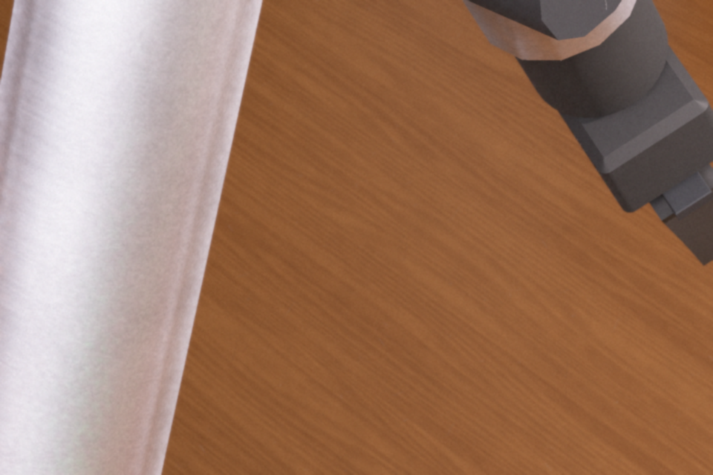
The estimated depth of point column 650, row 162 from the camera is 3.1 feet.
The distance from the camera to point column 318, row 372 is 7.7 feet.
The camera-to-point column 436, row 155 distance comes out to 8.5 feet.
